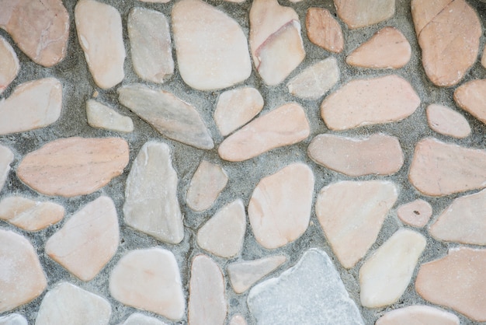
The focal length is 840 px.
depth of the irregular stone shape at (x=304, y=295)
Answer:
0.740m.
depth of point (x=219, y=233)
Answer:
0.736m.
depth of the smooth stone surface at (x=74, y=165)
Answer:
0.720m.
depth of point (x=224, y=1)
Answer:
0.721m.
